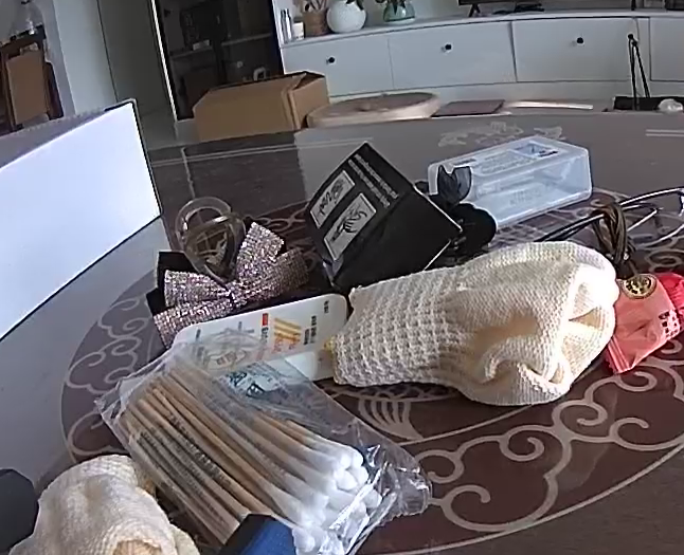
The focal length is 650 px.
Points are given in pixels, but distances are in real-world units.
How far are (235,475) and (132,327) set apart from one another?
198 millimetres

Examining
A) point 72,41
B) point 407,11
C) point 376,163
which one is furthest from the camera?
point 72,41

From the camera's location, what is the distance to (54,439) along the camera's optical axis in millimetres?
282

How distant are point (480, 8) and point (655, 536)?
121.80 inches

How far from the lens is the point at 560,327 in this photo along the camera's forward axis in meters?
0.200

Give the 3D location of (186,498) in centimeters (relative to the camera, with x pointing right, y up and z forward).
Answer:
(-5.4, -6.9, 20.0)

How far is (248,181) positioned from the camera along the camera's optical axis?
574 mm

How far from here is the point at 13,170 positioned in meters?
0.405

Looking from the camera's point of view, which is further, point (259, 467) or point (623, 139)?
point (623, 139)

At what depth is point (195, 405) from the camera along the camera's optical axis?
8.96 inches

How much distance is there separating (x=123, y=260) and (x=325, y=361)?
271mm

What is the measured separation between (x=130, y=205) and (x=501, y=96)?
102.63 inches

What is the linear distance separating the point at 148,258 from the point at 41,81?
4494mm

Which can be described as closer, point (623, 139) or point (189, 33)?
point (623, 139)

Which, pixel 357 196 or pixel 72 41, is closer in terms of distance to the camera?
pixel 357 196

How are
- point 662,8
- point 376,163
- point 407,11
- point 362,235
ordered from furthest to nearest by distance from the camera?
point 407,11 > point 662,8 > point 376,163 > point 362,235

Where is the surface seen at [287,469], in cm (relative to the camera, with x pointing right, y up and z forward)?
(-1.8, -5.5, 18.5)

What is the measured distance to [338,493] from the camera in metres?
0.174

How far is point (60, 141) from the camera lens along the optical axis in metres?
0.441

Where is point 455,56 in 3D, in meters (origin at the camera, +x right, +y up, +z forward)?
(0.475, 1.023, 2.862)

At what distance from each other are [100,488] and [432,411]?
12.6 centimetres

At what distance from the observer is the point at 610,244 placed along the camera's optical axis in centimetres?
29.7

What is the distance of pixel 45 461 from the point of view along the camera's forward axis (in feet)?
0.881
